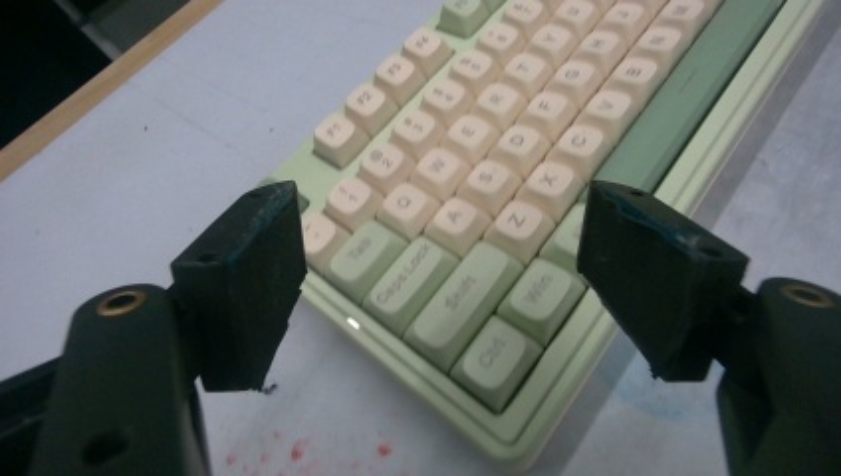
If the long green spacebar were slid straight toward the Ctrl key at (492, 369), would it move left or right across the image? left
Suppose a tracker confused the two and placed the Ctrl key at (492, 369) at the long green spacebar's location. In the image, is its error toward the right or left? right
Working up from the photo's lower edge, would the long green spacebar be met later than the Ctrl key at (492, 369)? yes
